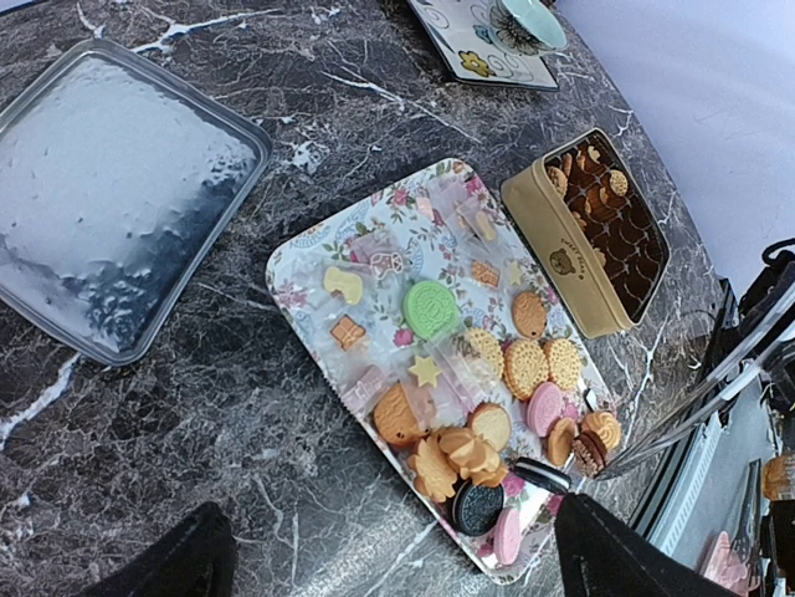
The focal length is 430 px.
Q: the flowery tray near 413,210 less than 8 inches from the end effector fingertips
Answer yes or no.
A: no
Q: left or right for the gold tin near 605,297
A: right
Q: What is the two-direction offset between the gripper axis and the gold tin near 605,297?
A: 7.6 inches to the right, 2.1 inches down
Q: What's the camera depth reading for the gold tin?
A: 13.8 inches
